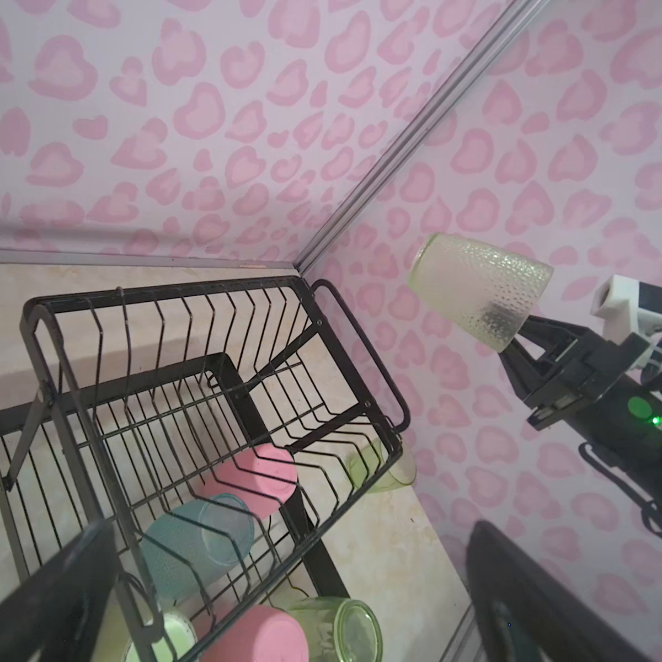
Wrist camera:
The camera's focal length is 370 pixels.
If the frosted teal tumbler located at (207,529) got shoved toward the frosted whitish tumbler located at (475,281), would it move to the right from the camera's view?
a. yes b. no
a
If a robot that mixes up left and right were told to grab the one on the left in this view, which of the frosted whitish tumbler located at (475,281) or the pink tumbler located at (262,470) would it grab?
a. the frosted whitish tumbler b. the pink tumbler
a
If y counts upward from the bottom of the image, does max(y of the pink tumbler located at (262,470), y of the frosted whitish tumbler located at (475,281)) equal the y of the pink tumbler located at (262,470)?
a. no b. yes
a
